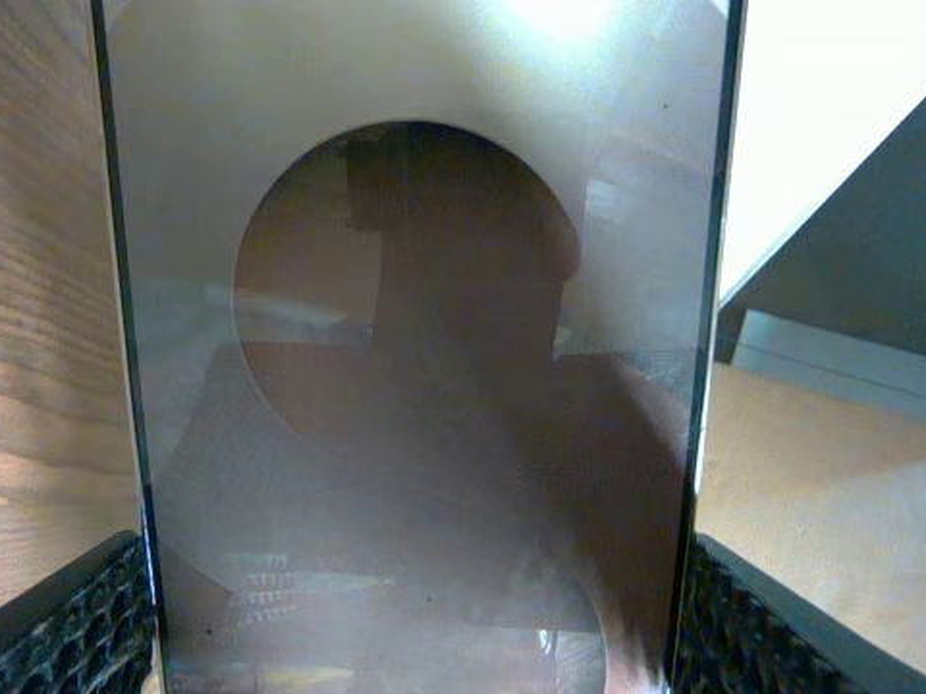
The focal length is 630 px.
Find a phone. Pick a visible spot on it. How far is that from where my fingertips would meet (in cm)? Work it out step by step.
Where the fingertips would meet: at (407, 569), depth ≈ 9.5 cm
Phone: at (419, 174), depth ≈ 7.6 cm
Ahead = object depth − fingertip depth = 7.6 − 9.5 = -1.9 cm
Right of the fingertips ≈ 0.2 cm
Down from the fingertips ≈ -5.5 cm
Straight-line distance = √(ahead² + right² + down²) = √((-1.9)² + 0.2² + (-5.5)²) = 5.8 cm
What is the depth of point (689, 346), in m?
0.081
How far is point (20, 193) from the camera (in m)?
0.261
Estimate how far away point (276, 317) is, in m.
0.080
